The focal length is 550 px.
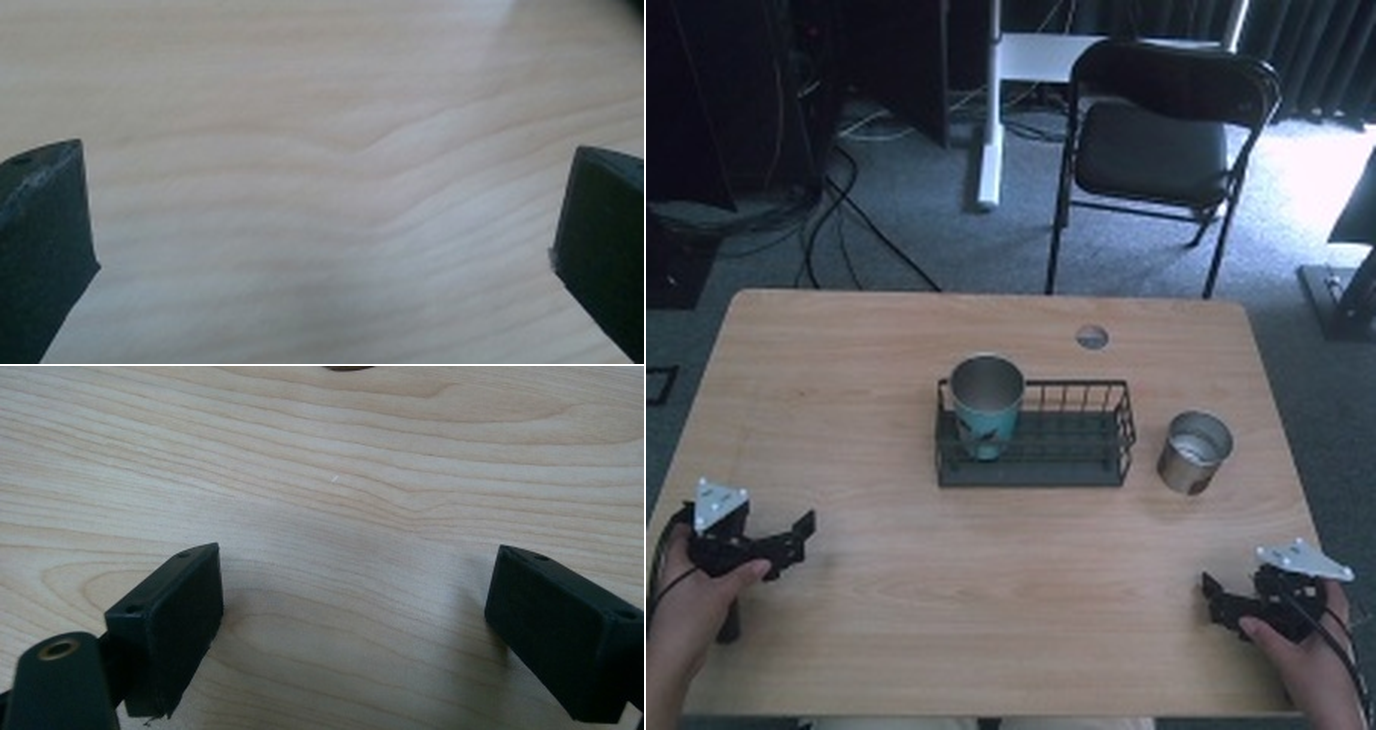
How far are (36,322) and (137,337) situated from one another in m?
0.05

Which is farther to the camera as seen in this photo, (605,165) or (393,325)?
(393,325)

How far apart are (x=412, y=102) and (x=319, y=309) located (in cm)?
7.8

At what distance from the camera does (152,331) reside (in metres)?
0.12

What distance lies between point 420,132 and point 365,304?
2.39 inches

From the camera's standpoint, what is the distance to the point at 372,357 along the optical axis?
13.1 cm

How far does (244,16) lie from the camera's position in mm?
186

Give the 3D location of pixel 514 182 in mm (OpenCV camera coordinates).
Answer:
(57, 0, 170)

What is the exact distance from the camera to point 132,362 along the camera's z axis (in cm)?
11.8

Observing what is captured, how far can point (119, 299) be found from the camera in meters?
0.12

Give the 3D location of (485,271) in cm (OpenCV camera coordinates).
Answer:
(4.3, 2.4, 15.1)

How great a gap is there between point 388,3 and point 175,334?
14.4cm

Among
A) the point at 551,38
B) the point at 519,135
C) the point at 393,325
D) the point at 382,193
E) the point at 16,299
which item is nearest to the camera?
the point at 16,299

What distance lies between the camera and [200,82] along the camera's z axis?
0.17 metres

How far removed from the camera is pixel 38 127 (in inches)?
5.67

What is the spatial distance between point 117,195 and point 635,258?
11.3 cm

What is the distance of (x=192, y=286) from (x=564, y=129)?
0.429 ft

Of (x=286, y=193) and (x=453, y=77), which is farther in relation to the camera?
(x=453, y=77)

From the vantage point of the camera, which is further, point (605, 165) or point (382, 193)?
point (382, 193)

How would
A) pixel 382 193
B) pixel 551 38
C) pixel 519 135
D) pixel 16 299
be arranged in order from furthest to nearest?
pixel 551 38
pixel 519 135
pixel 382 193
pixel 16 299

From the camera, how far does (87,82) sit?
0.511 ft

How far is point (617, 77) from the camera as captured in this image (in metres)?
0.21

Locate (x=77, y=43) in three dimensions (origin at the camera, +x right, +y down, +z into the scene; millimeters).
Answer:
(-77, -43, 163)
